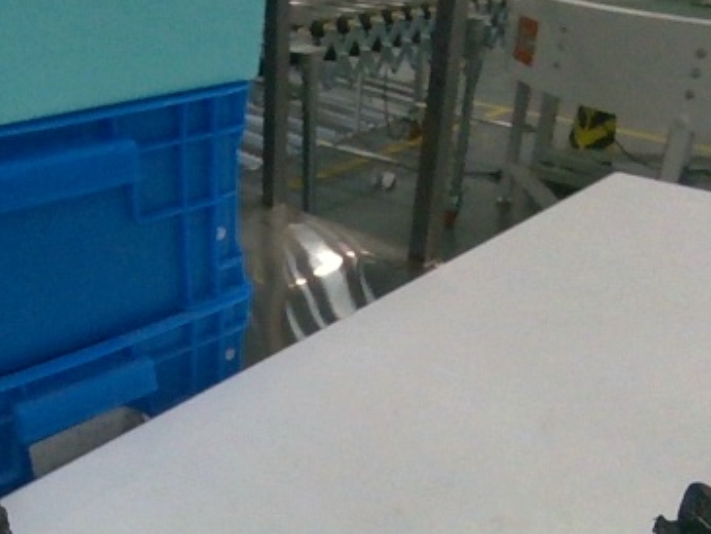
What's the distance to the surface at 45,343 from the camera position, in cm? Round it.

50cm or so.

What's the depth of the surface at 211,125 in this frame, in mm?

Its depth is about 541mm.

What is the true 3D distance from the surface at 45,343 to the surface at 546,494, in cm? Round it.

That's roughly 33cm.

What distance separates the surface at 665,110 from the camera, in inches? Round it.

Around 75in.

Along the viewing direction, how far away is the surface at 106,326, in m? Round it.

Its depth is about 0.53m.

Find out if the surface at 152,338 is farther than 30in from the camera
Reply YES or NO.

NO

